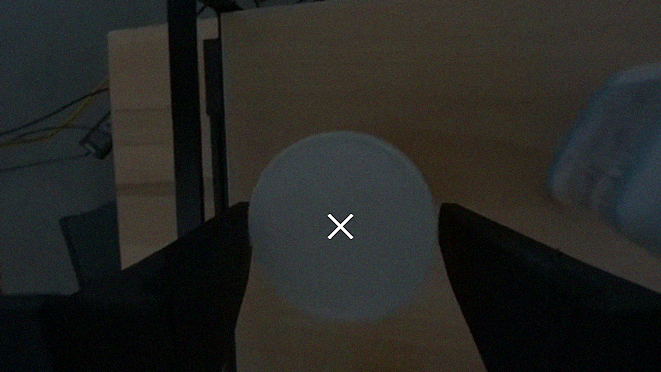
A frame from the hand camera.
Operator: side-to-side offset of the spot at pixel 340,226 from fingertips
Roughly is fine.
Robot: My estimate is 4 mm to the left.
